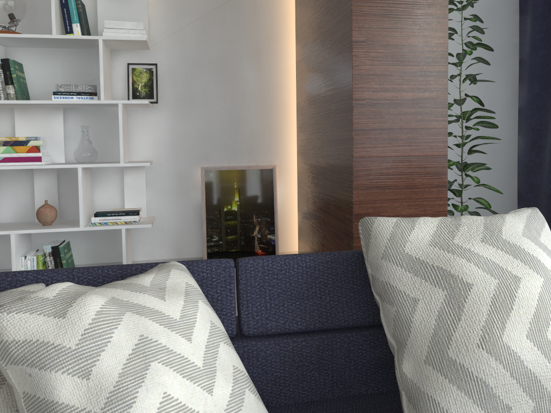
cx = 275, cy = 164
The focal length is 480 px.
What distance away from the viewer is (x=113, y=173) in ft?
9.86

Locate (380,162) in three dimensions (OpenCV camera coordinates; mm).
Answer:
(463, -6, 2102)

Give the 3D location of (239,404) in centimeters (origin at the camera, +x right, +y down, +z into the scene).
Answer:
(-6, 41, 80)

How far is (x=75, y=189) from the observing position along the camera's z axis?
297cm

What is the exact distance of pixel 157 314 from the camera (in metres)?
0.79

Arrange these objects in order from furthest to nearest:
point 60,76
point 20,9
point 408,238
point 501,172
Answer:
point 501,172 → point 60,76 → point 20,9 → point 408,238

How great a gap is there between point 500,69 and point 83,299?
334cm

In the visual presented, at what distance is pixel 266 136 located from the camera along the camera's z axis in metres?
3.18

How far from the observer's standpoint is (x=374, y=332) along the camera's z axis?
3.47 ft

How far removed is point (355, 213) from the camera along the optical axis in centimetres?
209

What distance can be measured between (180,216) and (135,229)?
0.29 metres

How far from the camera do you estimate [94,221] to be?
9.01 ft

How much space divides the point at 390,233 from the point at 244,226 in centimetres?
219

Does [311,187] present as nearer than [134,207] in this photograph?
Yes

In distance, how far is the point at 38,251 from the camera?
2.83m

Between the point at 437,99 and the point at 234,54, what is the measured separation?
57.4 inches

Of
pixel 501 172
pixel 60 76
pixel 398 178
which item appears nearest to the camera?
pixel 398 178

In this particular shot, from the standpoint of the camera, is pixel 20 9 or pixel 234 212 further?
pixel 234 212

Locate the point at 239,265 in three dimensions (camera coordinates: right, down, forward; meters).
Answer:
(-0.08, 0.22, 1.04)

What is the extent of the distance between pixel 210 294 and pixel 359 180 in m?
1.21

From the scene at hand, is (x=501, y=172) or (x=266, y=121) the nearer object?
(x=266, y=121)

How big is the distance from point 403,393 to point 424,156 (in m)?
1.43

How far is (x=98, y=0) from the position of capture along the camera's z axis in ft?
9.54
